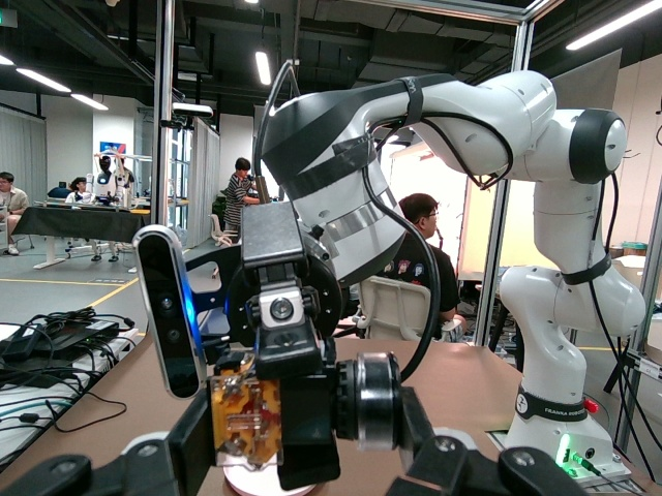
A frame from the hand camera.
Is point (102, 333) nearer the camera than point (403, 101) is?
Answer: no
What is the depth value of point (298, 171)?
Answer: around 39.3 cm
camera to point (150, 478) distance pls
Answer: around 9.6 cm
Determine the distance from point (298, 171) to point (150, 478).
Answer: around 32.6 cm
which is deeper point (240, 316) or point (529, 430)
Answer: point (529, 430)
